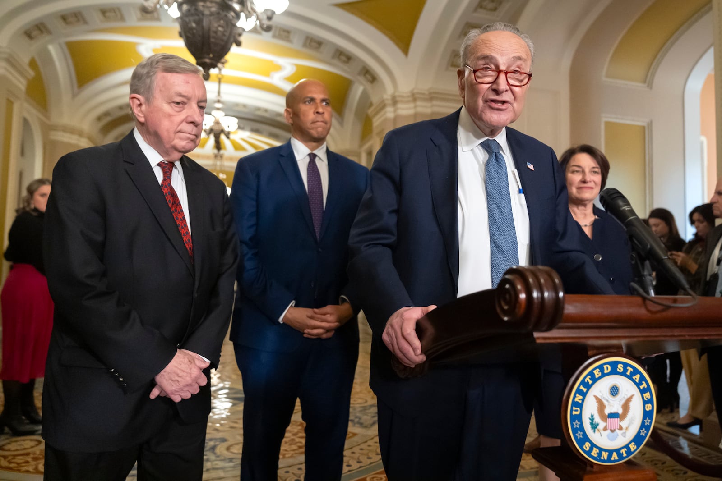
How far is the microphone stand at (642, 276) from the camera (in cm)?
107.1
